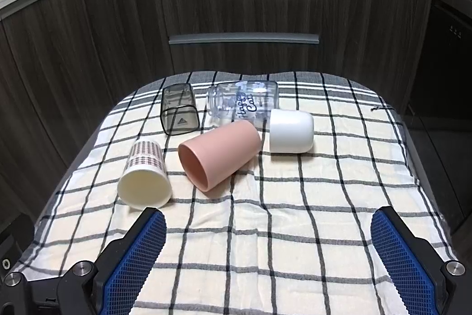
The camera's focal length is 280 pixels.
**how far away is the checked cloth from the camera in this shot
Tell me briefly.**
That's 26.3 centimeters.

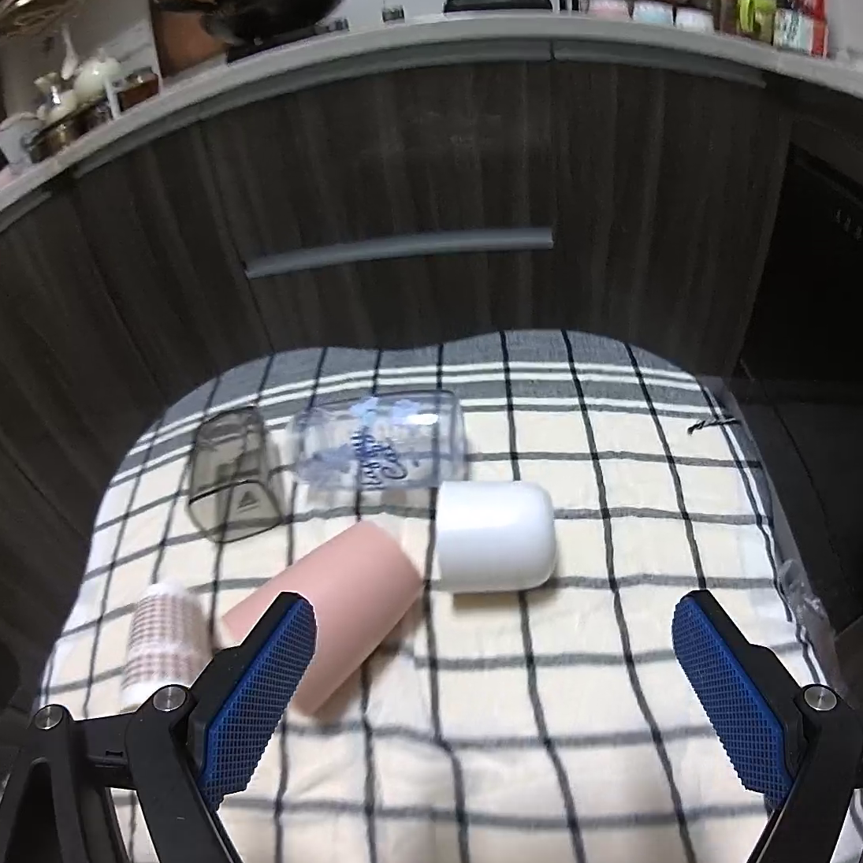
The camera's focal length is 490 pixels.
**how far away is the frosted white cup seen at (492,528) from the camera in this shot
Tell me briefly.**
That's 26.3 centimeters.

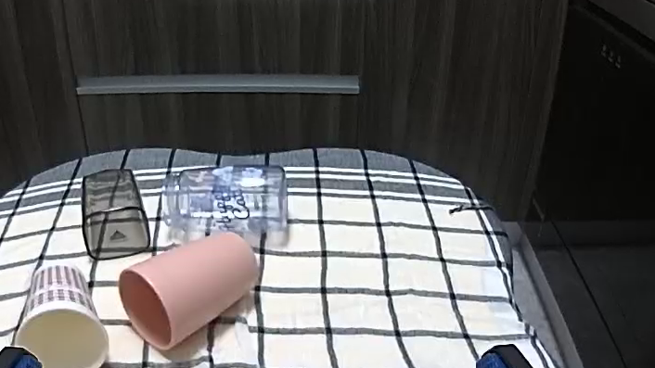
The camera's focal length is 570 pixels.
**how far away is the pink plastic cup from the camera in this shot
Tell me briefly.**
That's 43.7 centimeters.

